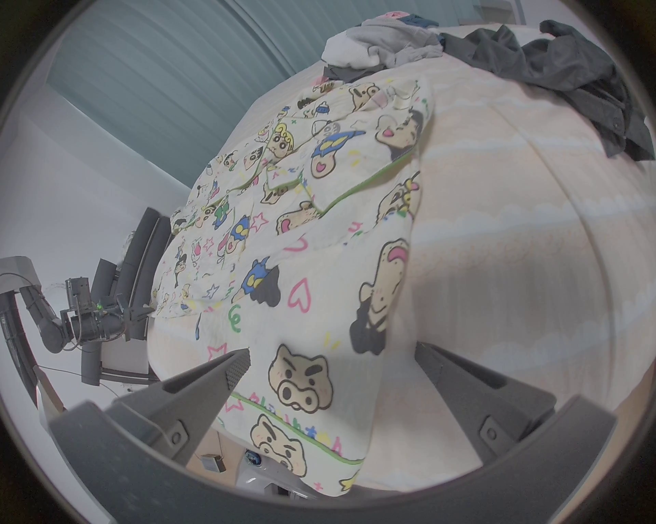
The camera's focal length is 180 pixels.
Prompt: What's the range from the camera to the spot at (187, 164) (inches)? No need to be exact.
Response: 55 in

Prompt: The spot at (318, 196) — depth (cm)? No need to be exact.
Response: 14 cm

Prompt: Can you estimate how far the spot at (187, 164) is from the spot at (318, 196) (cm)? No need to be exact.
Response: 214 cm

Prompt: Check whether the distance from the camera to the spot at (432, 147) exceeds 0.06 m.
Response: yes

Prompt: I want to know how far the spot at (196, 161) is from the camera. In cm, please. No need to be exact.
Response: 140 cm

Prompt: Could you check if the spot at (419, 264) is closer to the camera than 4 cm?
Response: no

